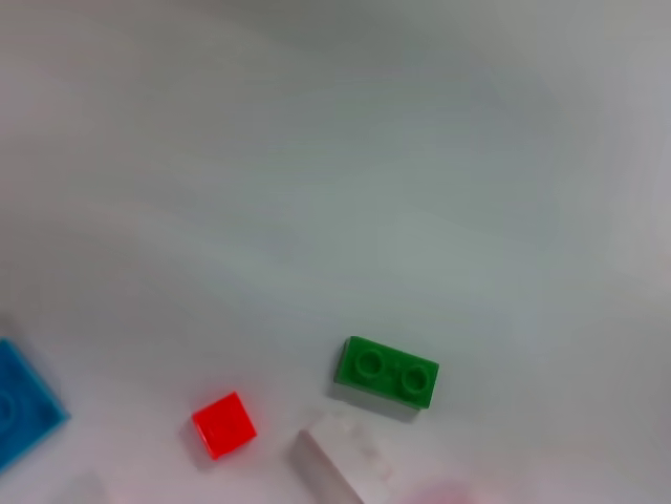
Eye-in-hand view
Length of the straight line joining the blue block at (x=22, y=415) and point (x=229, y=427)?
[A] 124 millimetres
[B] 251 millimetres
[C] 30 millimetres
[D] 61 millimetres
D
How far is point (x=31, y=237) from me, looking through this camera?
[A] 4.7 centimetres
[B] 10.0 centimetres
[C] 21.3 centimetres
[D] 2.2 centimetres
C
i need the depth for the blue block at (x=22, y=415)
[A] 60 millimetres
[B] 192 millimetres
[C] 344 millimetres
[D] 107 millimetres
B
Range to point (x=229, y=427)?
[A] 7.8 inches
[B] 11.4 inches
A
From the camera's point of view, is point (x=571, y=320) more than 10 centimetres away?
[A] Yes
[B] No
A
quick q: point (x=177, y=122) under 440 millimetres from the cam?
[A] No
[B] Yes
B
